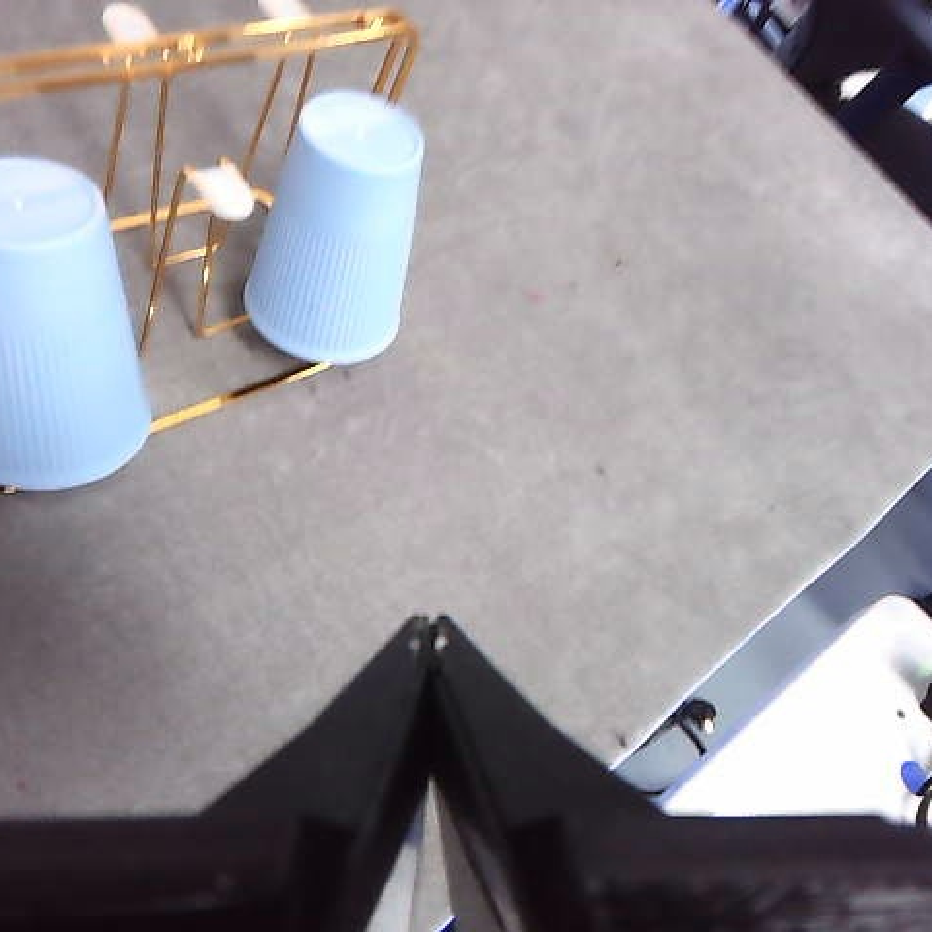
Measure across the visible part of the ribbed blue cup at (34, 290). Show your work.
Physical size ~ 12.8 cm
Opposite edges: (23, 158), (52, 488)
Size in the image = sqrt((52 - 23)**2 + (488 - 158)**2) = 331 px
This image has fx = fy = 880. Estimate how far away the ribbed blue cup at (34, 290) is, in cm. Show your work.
Distance from the camera = focal length * physical size / size in the image = 880 * 12.8 / 331 = 34.0 cm
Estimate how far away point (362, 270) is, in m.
0.42
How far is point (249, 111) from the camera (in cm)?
58.8
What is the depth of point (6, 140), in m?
0.51
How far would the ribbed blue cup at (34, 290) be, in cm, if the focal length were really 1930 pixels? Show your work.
Distance from the camera = focal length * physical size / size in the image = 1930 * 12.8 / 331 = 74.6 cm
